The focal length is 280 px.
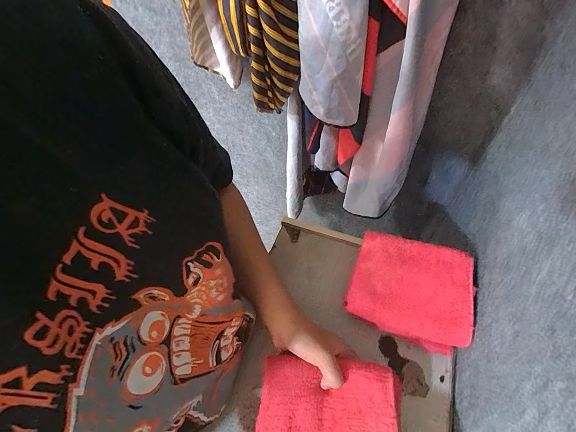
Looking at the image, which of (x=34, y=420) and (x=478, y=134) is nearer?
(x=34, y=420)

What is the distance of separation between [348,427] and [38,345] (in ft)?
0.94

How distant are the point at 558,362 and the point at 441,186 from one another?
456 millimetres

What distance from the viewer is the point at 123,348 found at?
0.19 m

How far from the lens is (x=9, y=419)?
142 millimetres

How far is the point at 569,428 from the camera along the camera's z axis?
18.3 cm

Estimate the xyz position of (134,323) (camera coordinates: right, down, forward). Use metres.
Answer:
(-0.108, 0.076, 0.200)

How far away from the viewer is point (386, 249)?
0.40 metres

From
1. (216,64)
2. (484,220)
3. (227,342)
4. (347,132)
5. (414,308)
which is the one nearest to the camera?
(227,342)

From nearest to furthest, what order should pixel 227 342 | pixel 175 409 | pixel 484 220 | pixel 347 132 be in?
pixel 175 409 < pixel 227 342 < pixel 484 220 < pixel 347 132

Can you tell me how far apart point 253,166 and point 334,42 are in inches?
19.71

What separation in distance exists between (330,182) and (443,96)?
28.7cm

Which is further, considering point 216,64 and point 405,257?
point 216,64

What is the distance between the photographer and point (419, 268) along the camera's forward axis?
38.2 cm

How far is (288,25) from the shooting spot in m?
0.34

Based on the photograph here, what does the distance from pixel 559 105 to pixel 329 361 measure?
362mm

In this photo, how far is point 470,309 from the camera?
342 millimetres

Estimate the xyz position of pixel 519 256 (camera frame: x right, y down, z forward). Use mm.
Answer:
(234, 41, 287)

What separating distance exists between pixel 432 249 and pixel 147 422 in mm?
368

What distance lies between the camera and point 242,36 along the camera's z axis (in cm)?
35.5

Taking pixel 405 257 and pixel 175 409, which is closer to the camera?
pixel 175 409

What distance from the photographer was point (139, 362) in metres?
0.20

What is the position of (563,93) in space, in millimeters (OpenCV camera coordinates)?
(287, -128, 296)
